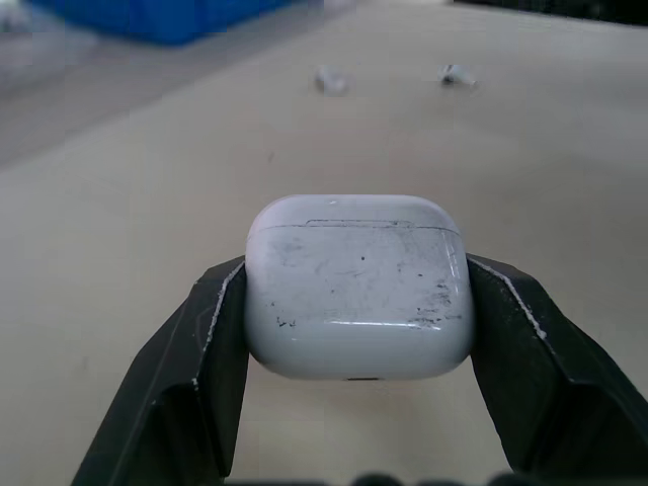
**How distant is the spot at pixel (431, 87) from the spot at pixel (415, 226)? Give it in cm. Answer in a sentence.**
Measured in 3D, the distance from the spot at pixel (415, 226) to the spot at pixel (431, 87) is 24.0 centimetres.

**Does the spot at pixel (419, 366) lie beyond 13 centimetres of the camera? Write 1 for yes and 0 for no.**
0

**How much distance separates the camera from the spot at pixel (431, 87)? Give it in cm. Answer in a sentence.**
The distance between the lens and the spot at pixel (431, 87) is 29.6 centimetres.

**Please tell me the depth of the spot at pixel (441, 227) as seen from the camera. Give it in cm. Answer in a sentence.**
The camera is separated from the spot at pixel (441, 227) by 9.2 centimetres.

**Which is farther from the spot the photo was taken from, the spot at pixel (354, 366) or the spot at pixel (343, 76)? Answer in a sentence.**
Looking at the spot at pixel (354, 366) and the spot at pixel (343, 76), the one further back is the spot at pixel (343, 76).

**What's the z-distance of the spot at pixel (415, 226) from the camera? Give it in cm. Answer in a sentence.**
From the viewpoint of this photo, the spot at pixel (415, 226) is 9.2 centimetres away.

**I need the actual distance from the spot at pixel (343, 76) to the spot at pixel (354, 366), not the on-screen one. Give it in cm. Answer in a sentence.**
The segment joining the spot at pixel (343, 76) and the spot at pixel (354, 366) has a length of 27.4 centimetres.

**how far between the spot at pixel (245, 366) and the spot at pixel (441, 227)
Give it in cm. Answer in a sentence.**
distance from the spot at pixel (245, 366) to the spot at pixel (441, 227) is roughly 5.4 centimetres

